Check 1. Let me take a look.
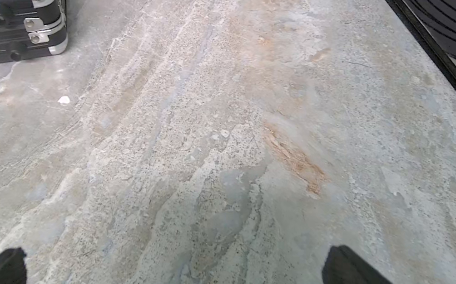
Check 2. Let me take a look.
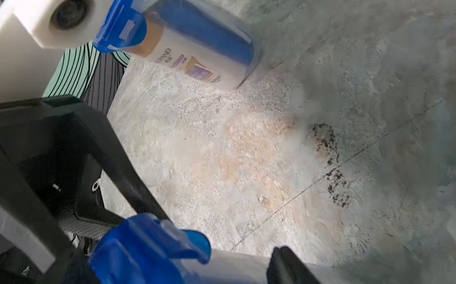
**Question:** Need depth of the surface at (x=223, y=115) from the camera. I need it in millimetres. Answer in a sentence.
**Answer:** The surface at (x=223, y=115) sits 322 millimeters from the camera.

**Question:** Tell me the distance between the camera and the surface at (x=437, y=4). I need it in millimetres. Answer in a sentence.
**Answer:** Measured from the camera, the surface at (x=437, y=4) is 199 millimeters away.

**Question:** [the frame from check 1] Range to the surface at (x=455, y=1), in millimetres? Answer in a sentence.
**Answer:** Seen from the camera, the surface at (x=455, y=1) lies at a depth of 364 millimeters.

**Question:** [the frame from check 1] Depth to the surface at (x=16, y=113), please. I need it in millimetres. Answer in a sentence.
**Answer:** From the lens, the surface at (x=16, y=113) is about 200 millimeters away.

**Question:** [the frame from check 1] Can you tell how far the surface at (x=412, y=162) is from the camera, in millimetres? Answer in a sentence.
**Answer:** The surface at (x=412, y=162) is at a depth of 251 millimeters.

